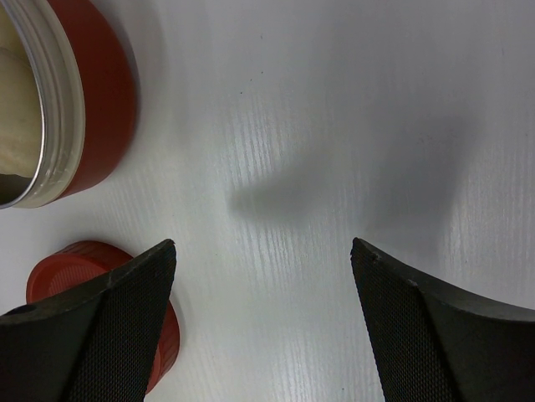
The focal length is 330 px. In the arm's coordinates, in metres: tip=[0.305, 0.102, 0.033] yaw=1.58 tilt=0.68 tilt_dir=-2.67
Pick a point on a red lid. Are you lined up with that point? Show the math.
Red lid: at (75, 276)
Where the gripper would land if it went straight down: (278, 229)
Offset right in the image ≈ -0.139 m
Offset up in the image ≈ -0.048 m
Image right, in the arm's axes = (cos(yaw), sin(yaw)) = (cos(1.58), sin(1.58)) = (-0.009, 1.000)
Image up, in the arm's axes = (-sin(yaw), cos(yaw)) = (-1.000, -0.009)
Move = offset right × image right + offset up × image up = -0.139 × (-0.009, 1.000) + (-0.048) × (-1.000, -0.009) = (0.049, -0.139) m
New position = tip + move = (0.305, 0.102) + (0.049, -0.139) = (0.354, -0.037) m
Length of the move = √(0.049² + (-0.139)²) = 0.147 m
Lined up (within 0.02 m)? 0.147 ≥ 0.02, so no
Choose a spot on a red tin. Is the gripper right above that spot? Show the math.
Red tin: at (92, 100)
Where the gripper would land if it went straight down: (278, 229)
Offset right in the image ≈ -0.075 m
Offset up in the image ≈ 0.065 m
Image right, in the arm's axes = (cos(yaw), sin(yaw)) = (cos(1.58), sin(1.58)) = (-0.009, 1.000)
Image up, in the arm's axes = (-sin(yaw), cos(yaw)) = (-1.000, -0.009)
Move = offset right × image right + offset up × image up = -0.075 × (-0.009, 1.000) + 0.065 × (-1.000, -0.009) = (-0.064, -0.076) m
New position = tip + move = (0.305, 0.102) + (-0.064, -0.076) = (0.241, 0.026) m
Length of the move = √((-0.064)² + (-0.076)²) = 0.099 m
Lined up (within 0.02 m)? 0.099 ≥ 0.02, so no
